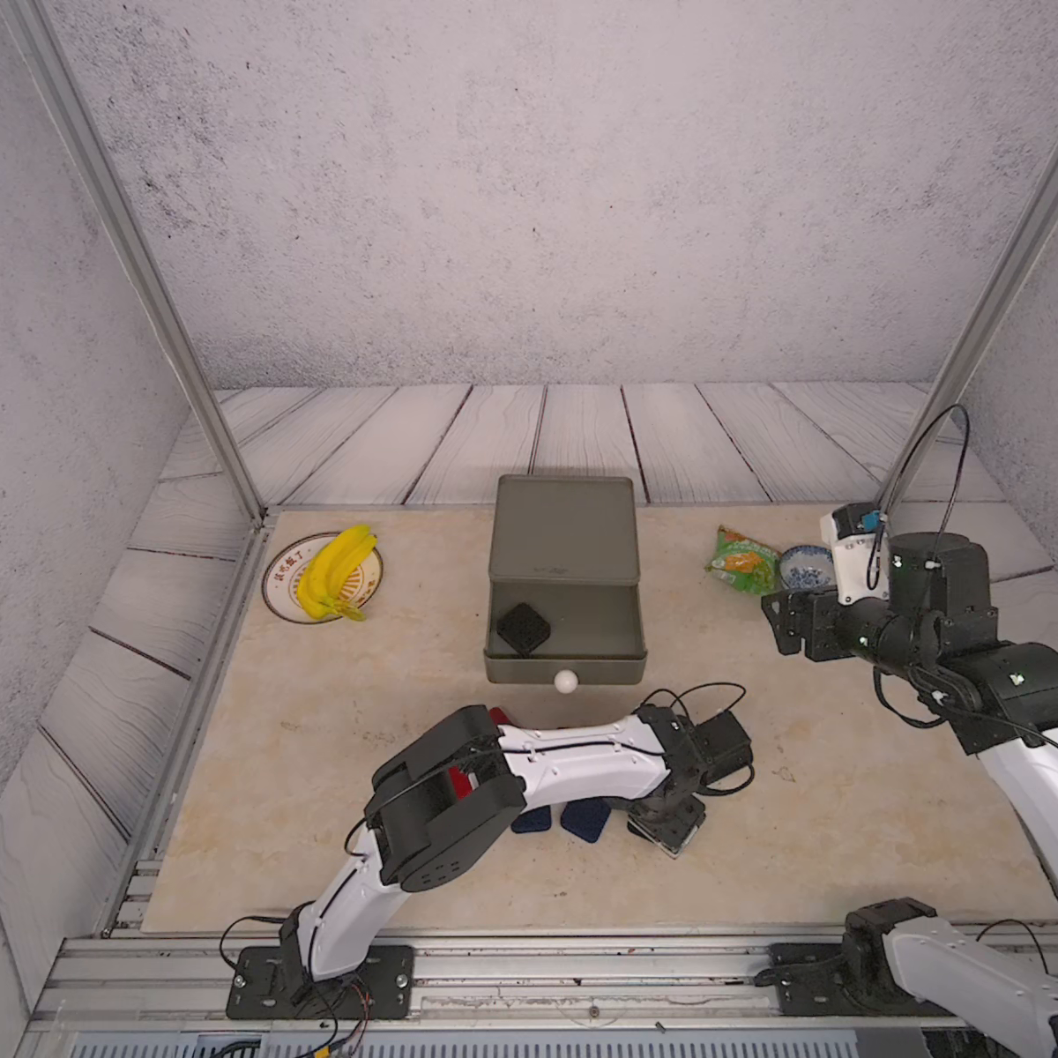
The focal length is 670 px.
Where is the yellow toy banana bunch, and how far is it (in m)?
(322, 589), 1.051 m
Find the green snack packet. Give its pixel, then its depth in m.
(751, 565), 1.089 m
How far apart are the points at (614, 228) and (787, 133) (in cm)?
23.0
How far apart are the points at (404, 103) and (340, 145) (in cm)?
9.5
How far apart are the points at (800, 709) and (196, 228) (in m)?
1.076
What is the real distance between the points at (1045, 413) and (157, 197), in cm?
119.7
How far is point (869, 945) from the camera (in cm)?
65.7
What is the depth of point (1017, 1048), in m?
0.496
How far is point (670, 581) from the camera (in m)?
1.137
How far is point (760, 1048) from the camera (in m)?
0.710
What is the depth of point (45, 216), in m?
0.752
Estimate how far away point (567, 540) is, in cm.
89.9
